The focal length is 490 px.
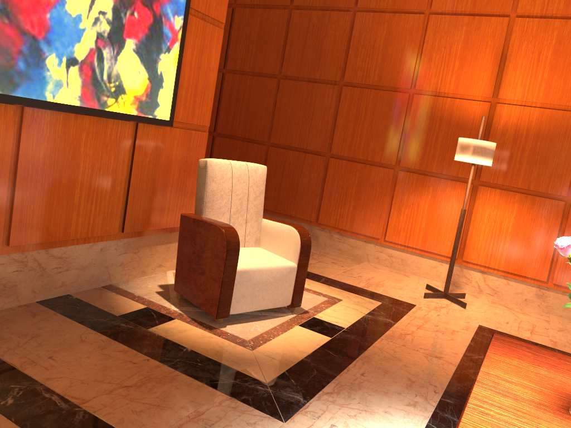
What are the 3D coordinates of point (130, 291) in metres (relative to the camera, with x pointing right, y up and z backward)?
(-1.04, -0.66, -3.32)

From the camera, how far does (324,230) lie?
5.65m

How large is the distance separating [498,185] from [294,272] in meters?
2.49

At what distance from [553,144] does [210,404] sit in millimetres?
3868

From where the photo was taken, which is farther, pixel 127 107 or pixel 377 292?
pixel 377 292

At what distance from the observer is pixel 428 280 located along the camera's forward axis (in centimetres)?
504

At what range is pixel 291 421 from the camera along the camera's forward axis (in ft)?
7.00

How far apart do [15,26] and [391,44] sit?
3.78 metres

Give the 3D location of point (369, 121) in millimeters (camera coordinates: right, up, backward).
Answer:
(908, 779, -5308)

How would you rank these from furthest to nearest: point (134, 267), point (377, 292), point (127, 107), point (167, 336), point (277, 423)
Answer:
1. point (377, 292)
2. point (134, 267)
3. point (127, 107)
4. point (167, 336)
5. point (277, 423)

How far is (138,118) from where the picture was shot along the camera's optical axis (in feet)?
10.4

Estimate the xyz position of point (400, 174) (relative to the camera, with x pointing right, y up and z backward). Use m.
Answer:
(1.20, 0.21, -5.16)

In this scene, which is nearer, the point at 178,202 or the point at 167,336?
the point at 167,336

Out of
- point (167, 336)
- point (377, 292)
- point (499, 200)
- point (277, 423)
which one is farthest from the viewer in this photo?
point (499, 200)

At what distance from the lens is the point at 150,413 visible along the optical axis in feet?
6.60

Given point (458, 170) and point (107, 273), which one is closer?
point (107, 273)

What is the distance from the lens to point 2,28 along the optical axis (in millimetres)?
2318

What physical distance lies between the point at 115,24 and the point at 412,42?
323cm

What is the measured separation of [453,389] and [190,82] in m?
2.64

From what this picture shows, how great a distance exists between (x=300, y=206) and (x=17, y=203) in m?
3.49

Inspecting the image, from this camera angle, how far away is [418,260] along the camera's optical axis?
5143 millimetres

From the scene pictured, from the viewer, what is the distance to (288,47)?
18.9 ft

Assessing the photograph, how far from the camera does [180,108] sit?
358cm
